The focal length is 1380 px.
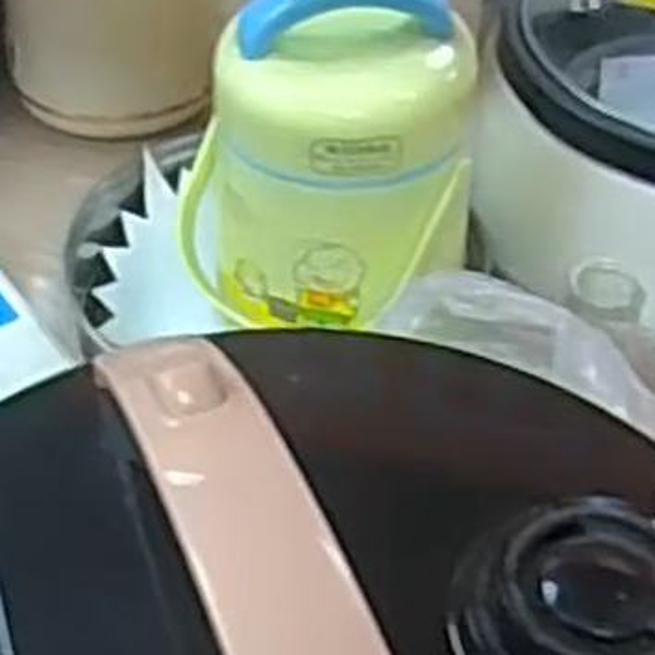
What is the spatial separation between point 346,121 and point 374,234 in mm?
56

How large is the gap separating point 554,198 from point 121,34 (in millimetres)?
315

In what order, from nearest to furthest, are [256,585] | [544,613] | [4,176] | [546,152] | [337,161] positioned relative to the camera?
[256,585], [544,613], [337,161], [546,152], [4,176]

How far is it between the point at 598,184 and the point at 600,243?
0.032 metres

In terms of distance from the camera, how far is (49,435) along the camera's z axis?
1.269 ft

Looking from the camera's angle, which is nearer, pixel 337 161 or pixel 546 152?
pixel 337 161

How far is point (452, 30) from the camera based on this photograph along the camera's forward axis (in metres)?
0.671

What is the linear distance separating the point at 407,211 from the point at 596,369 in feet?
0.866

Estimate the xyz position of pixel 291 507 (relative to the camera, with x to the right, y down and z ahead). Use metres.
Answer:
(-0.008, 0.041, 0.317)

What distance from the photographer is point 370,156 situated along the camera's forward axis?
2.120 feet

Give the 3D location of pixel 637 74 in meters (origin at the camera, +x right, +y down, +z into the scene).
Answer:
(0.191, -0.157, 0.881)

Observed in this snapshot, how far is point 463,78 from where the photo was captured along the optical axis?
26.51 inches

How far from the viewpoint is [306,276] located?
69.5cm

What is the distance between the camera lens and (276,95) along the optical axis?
661 millimetres

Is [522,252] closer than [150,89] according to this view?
Yes

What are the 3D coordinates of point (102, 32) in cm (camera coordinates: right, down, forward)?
(-14.8, -19.6, 90.4)

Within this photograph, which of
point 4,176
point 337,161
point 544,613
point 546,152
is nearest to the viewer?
point 544,613

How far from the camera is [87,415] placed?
38.8cm

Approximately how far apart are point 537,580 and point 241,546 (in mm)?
82

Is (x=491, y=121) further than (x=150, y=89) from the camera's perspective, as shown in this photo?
No

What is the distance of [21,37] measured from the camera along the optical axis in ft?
3.002

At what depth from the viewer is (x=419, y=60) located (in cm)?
67.2

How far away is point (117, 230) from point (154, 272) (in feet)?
0.111
